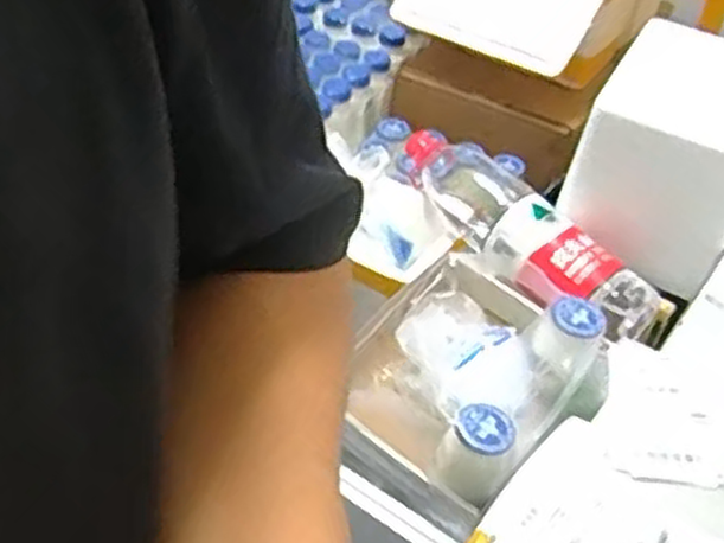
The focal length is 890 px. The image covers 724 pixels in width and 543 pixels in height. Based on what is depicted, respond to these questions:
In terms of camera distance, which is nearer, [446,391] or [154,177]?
[154,177]

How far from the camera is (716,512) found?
67.9cm

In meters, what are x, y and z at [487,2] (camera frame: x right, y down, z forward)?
(0.165, -0.355, 1.181)

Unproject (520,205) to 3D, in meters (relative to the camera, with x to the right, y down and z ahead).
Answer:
(0.163, -0.068, 0.928)

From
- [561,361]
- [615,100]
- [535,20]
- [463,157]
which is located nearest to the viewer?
[561,361]

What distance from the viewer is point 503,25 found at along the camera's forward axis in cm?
115.4

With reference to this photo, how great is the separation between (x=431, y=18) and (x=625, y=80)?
370 mm

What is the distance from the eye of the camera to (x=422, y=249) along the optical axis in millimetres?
1012

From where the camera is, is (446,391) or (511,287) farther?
(511,287)

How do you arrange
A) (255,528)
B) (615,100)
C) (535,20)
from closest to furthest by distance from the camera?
(255,528) < (615,100) < (535,20)

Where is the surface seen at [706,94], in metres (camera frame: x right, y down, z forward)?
(0.355, -0.183, 0.935)

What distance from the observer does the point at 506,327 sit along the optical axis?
889mm

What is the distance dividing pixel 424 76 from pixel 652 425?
68.1 cm

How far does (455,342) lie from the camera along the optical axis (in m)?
0.829

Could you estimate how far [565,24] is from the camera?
3.696 ft

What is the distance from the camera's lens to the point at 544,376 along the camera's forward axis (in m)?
0.846

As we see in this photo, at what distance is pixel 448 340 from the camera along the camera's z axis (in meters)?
0.826

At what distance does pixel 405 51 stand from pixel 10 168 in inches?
45.91

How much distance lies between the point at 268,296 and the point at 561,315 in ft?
1.841

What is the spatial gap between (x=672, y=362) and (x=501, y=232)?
0.220 meters

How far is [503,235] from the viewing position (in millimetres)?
925

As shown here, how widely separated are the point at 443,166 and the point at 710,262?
0.291m
